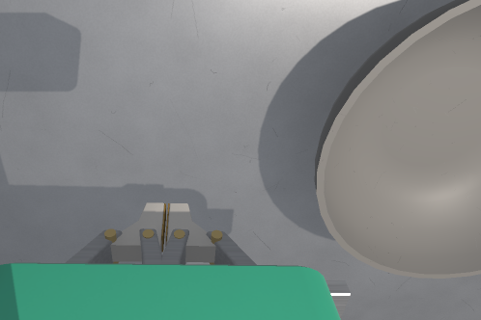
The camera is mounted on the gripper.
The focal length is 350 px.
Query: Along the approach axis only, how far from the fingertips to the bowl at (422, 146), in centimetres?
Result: ~2.4 cm
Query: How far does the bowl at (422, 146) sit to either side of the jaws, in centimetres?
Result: Right: 12.7 cm
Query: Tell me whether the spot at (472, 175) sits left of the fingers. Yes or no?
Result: No
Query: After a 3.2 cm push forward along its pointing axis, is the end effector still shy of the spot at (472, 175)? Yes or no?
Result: No
